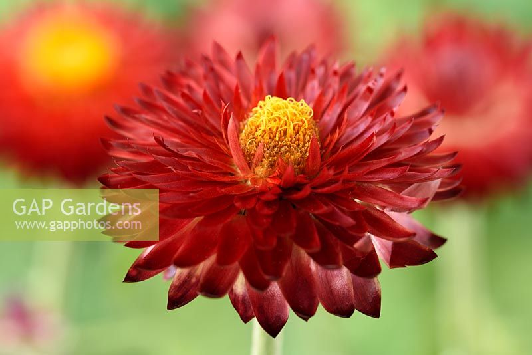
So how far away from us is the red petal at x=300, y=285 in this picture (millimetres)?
138 mm
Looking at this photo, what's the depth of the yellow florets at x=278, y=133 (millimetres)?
158 mm
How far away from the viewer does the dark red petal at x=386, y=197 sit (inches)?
5.6 in
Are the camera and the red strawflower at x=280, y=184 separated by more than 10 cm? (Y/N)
Y
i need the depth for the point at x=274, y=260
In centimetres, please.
13.5 cm
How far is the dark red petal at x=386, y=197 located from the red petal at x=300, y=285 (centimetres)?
1.8 cm
